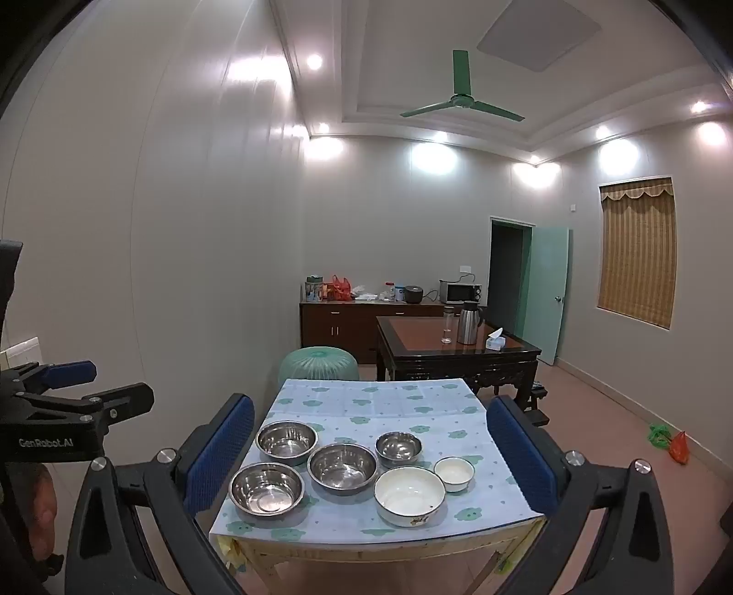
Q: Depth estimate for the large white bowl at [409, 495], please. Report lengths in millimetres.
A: 571
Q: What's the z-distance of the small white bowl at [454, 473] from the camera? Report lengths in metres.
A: 0.637
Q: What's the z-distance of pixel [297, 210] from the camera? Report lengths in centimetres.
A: 283.9
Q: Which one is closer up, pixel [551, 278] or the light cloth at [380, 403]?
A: light cloth at [380, 403]
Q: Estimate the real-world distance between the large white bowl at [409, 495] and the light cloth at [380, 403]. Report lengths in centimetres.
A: 47.1
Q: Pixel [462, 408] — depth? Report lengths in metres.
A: 0.973
